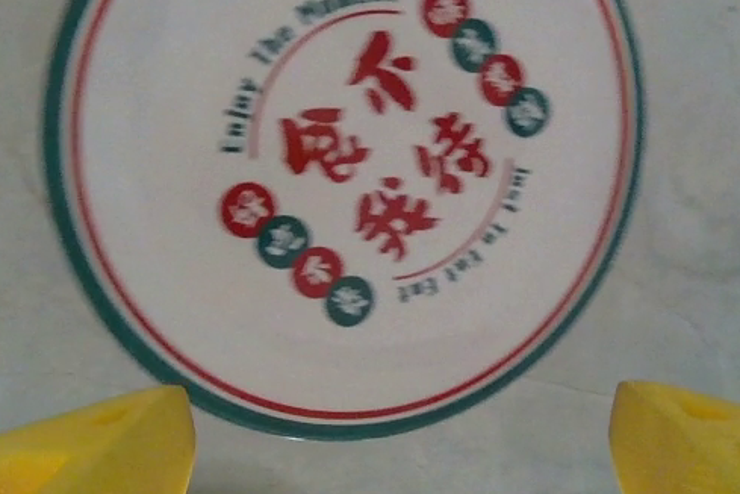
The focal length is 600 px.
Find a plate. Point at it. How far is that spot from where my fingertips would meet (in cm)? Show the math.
Where the fingertips would meet: at (400, 414), depth: about 9.3 cm
Plate: at (345, 115), depth: about 18.4 cm
Forward = object depth - fingertip depth = 18.4 - 9.3 = 9.1 cm
Right of the fingertips: about -1.6 cm
Down from the fingertips: about -5.8 cm
Straight-line distance = sqrt(forward^2 + right^2 + down^2) = sqrt(9.1^2 + (-1.6)^2 + (-5.8)^2) = 10.9 cm
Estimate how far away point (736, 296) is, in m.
0.26
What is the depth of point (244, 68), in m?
0.17
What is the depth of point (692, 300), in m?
0.25
